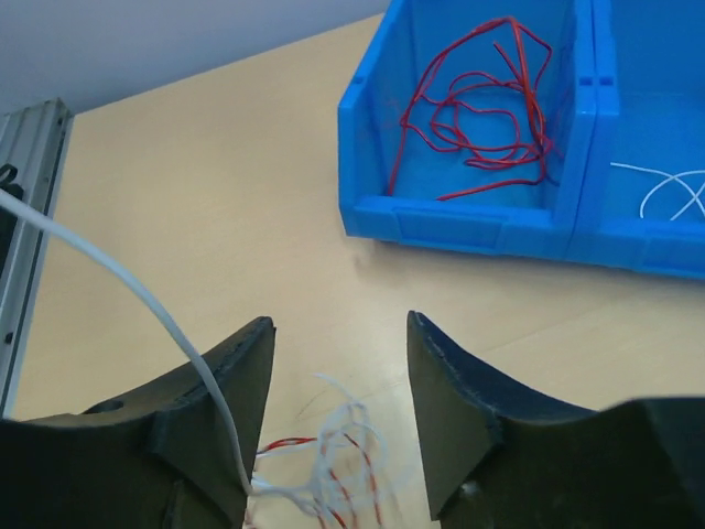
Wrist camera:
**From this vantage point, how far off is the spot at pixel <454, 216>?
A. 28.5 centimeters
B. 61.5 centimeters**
A. 28.5 centimeters

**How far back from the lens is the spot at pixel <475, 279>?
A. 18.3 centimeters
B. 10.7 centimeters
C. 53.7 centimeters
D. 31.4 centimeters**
D. 31.4 centimeters

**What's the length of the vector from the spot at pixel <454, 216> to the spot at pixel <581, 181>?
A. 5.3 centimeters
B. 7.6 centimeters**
B. 7.6 centimeters

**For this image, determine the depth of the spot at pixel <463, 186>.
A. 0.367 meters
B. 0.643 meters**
A. 0.367 meters

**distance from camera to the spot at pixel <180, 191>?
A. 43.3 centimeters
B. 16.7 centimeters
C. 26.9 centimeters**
A. 43.3 centimeters

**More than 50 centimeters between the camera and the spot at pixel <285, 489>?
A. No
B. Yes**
A. No

